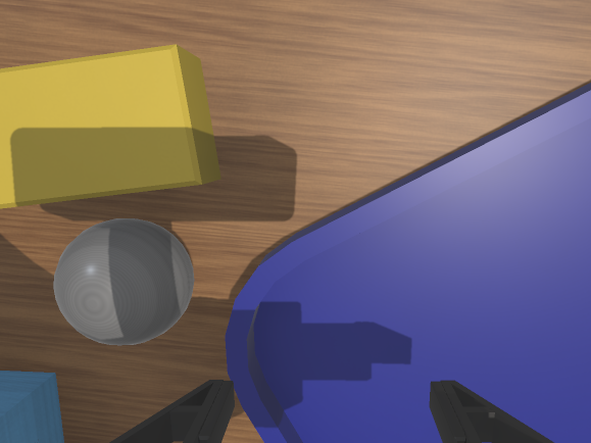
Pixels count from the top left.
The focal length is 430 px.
If you want to line up with the ball at (124, 282), is it a left or a right move? -> left
Please estimate the fingertips' distance from the block at (104, 127). -> 9.6 cm
Tell me whether the ball at (124, 282) is above or below the gripper axis in the wrist view, and how far. -> up by 2.2 cm
Measure how far point (186, 108) sits above or below the gripper's centerline in the wrist view. -> up by 6.9 cm
